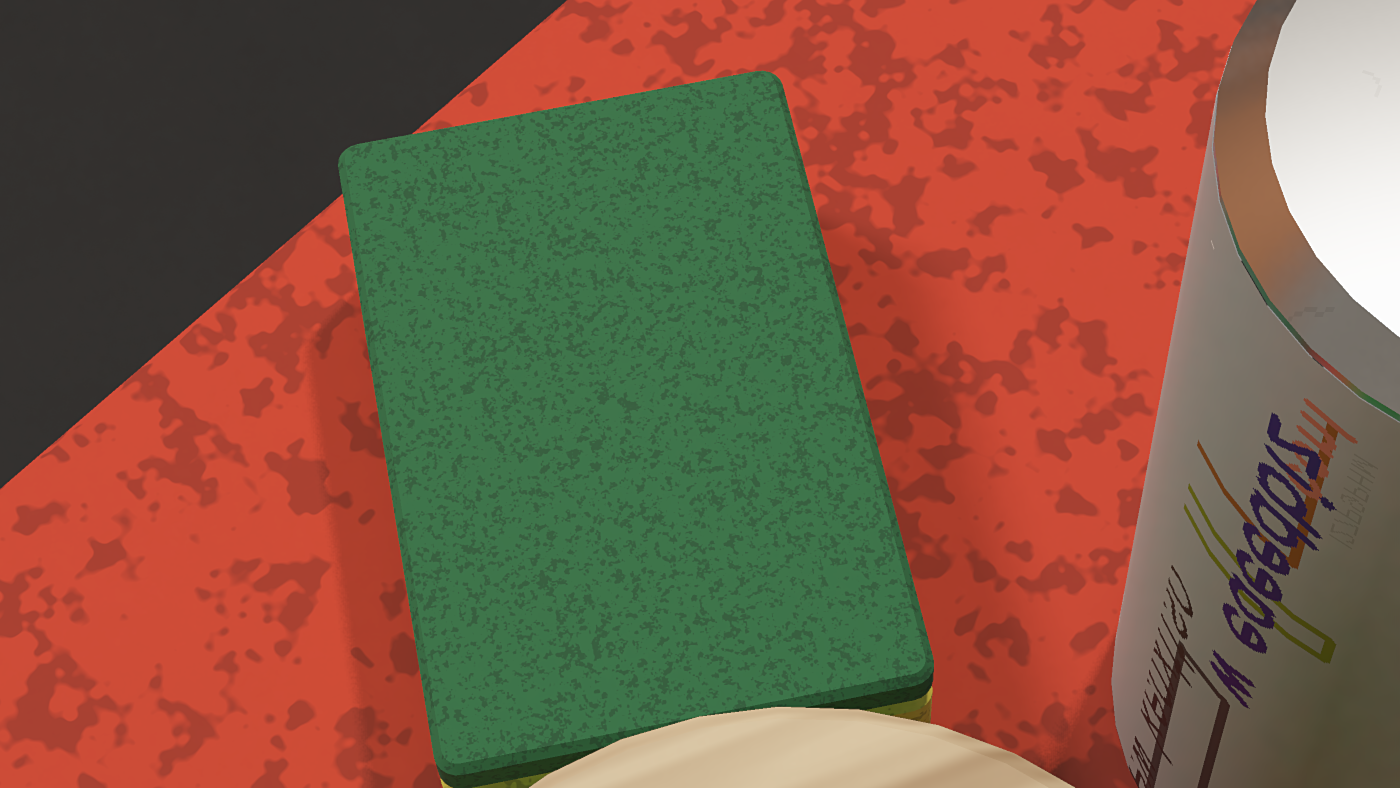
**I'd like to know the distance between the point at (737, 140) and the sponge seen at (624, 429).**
About 44 mm

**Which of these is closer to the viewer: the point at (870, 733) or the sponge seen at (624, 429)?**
The point at (870, 733)

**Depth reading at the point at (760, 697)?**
About 330 mm

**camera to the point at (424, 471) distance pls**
About 347 mm

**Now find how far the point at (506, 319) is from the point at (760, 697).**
About 60 mm

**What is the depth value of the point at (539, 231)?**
About 364 mm

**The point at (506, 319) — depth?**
About 357 mm

